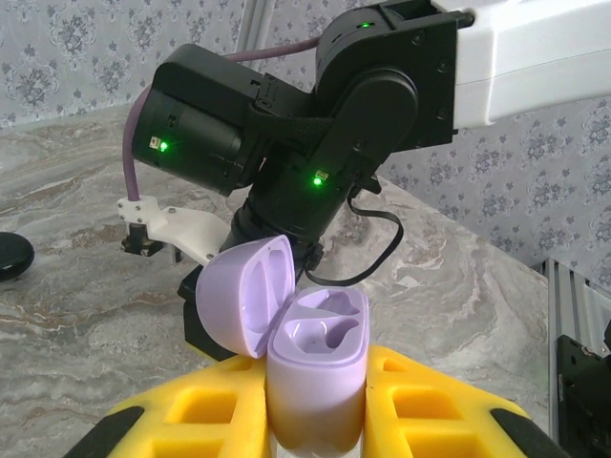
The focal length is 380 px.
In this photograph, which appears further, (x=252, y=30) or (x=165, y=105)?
(x=252, y=30)

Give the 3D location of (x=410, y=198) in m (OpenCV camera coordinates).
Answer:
(0.182, -0.055, 0.677)

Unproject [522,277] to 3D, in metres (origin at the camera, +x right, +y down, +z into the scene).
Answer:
(0.350, 0.078, 0.612)

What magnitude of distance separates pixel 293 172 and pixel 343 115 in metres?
0.05

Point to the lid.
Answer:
[245, 297]

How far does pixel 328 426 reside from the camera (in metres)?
0.07

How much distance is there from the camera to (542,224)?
67.7 cm

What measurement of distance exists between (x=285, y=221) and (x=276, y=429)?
160 mm

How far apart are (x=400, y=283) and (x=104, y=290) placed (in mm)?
344

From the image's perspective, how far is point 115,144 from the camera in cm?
51.0

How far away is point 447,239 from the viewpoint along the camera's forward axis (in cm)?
61.6

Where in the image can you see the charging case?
(317, 348)

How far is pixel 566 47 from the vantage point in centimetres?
16.8

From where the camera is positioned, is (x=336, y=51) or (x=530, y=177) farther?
(x=530, y=177)

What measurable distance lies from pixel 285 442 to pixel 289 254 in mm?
47

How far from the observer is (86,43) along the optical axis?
1.685 ft

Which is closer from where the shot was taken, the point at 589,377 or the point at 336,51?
the point at 336,51

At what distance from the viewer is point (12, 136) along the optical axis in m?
0.45

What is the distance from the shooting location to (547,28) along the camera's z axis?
6.41 inches
